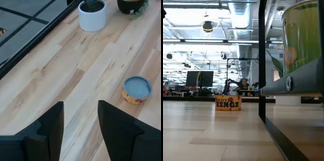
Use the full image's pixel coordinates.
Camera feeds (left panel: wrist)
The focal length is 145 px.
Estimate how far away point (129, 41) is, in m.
0.478
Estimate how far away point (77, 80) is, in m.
0.424
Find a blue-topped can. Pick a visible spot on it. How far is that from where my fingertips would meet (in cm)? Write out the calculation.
Where the fingertips would meet: pixel (80, 107), depth ≈ 11.0 cm
Blue-topped can: pixel (137, 88), depth ≈ 34.9 cm
Forward = object depth - fingertip depth = 34.9 - 11.0 = 23.9 cm
Right of the fingertips ≈ 16.0 cm
Down from the fingertips ≈ -0.3 cm
Total distance = √(forward² + right² + down²) = √(23.9² + 16.0² + (-0.3)²) = 28.8 cm
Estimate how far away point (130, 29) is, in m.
0.509
